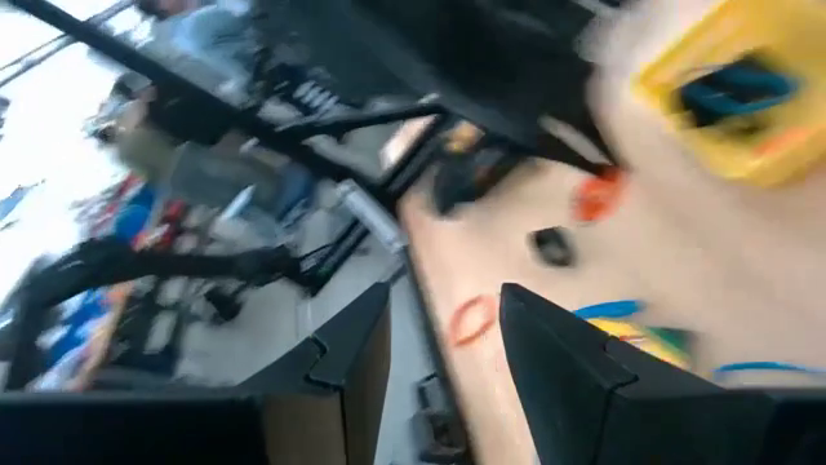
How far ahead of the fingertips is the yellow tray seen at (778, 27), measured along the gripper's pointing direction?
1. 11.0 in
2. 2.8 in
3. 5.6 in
1

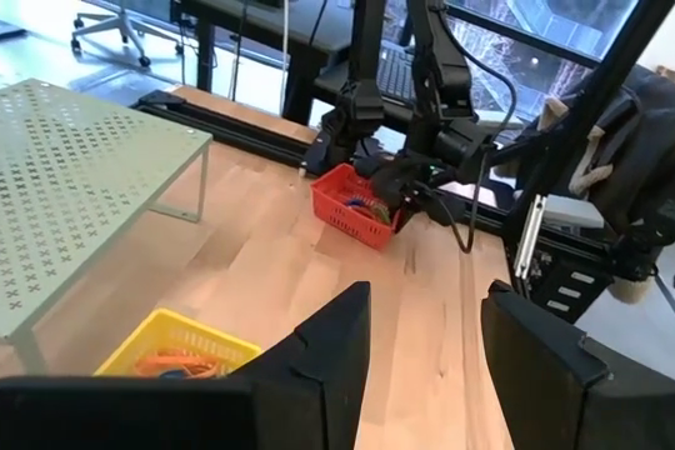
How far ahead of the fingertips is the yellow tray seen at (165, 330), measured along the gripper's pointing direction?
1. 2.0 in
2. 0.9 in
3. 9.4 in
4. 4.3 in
3

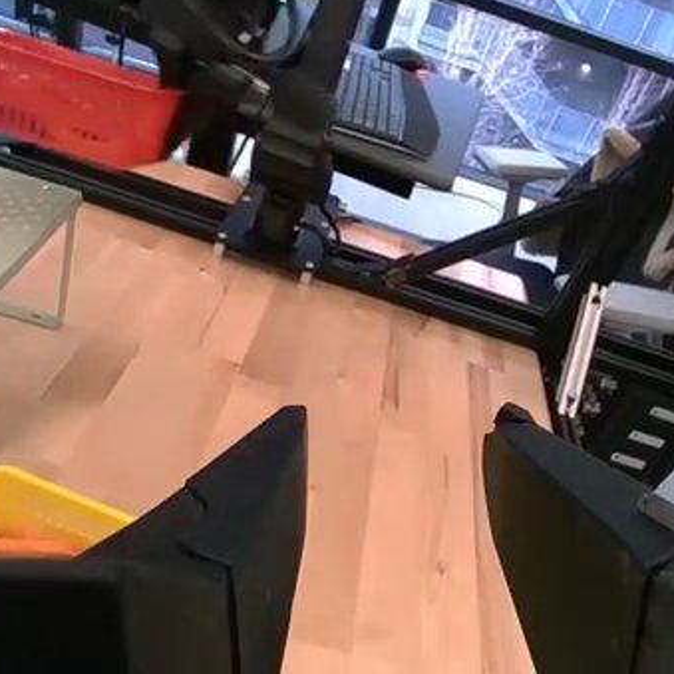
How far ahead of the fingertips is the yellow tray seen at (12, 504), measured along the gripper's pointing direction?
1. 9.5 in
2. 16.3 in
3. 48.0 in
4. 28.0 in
1

